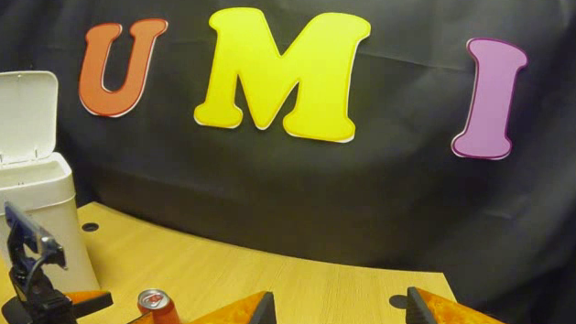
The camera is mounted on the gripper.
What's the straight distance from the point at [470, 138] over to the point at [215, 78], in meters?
Somewhere around 0.592 m.
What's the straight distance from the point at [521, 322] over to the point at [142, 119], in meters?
Somewhere around 1.315 m.
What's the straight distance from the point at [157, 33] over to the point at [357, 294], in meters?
Somewhere around 0.882 m.
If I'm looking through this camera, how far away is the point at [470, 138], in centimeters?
Looks like 55.3 cm.
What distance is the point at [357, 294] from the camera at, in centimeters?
Maybe 60.5 cm.
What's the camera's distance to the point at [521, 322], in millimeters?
Somewhere near 579 mm.
